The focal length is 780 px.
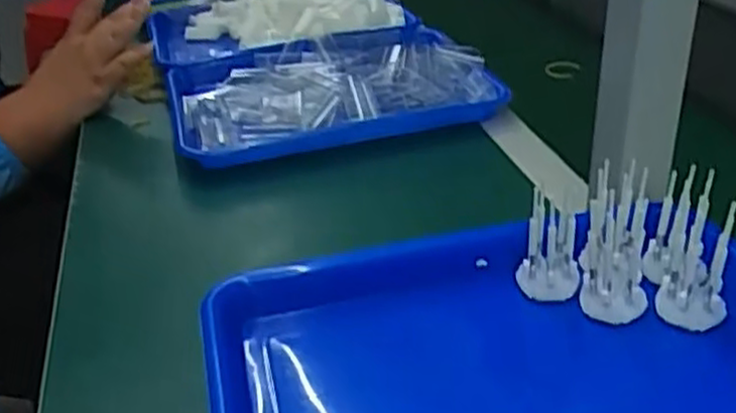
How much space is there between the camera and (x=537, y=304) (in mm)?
498

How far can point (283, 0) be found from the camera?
109.1cm

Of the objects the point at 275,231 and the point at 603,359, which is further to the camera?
the point at 275,231

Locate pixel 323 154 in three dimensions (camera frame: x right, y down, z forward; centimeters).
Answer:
(-4.5, -5.2, 77.2)

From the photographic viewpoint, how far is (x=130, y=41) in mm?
902

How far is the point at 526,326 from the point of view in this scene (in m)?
0.509

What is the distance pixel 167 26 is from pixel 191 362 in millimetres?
687

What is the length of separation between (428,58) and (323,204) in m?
0.237

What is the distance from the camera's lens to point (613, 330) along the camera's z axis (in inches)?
18.85

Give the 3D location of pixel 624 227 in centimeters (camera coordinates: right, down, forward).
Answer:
(16.4, 1.3, 49.6)

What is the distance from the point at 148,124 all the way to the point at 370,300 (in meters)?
0.465

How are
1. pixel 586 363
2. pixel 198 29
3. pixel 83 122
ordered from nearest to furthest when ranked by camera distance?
pixel 586 363, pixel 83 122, pixel 198 29

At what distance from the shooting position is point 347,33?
94.4 cm

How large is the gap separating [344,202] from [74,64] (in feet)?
1.320

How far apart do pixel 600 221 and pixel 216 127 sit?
0.447 meters

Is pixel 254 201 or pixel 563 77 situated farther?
pixel 563 77

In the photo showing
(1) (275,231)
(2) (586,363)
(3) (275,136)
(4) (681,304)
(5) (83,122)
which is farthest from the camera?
(5) (83,122)

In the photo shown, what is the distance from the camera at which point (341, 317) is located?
1.696ft

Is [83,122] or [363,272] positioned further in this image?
[83,122]

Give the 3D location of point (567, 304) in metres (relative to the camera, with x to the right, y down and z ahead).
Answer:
(0.126, 0.062, 0.491)

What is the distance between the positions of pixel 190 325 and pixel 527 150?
1.205ft

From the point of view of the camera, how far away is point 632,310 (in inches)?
18.36

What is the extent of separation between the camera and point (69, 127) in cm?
89.1
